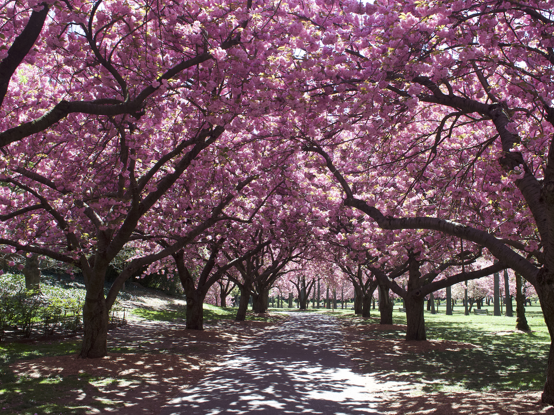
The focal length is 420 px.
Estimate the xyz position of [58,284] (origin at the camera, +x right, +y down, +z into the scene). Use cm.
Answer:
(-1197, 423, 2394)

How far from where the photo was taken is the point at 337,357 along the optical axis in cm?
1184

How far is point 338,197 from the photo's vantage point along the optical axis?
14986 millimetres

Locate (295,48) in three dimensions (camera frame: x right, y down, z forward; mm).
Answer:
(318, -2758, 7280)

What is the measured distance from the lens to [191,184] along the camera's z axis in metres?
13.2

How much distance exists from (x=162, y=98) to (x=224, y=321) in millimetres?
18540

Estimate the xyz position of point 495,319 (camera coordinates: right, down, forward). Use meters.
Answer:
(17.54, 8.96, 33.37)

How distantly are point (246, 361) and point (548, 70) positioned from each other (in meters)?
9.09

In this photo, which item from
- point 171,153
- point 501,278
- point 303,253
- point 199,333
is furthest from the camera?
point 501,278

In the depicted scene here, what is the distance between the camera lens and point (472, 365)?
10.3m

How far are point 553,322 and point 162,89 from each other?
650cm

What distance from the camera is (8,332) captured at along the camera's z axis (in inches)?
566

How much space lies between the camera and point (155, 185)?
9.85 metres

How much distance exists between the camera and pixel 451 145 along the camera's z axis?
11045 mm

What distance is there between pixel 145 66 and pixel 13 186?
866 centimetres

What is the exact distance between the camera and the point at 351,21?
6585mm

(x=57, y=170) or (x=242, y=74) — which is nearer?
(x=242, y=74)

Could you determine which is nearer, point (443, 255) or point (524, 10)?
point (524, 10)

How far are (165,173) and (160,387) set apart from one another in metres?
5.96

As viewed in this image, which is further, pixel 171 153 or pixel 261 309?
pixel 261 309

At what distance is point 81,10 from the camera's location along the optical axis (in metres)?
6.23

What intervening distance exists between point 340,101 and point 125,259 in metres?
20.1

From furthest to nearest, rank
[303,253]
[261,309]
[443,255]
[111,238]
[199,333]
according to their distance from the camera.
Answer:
[261,309]
[303,253]
[199,333]
[443,255]
[111,238]
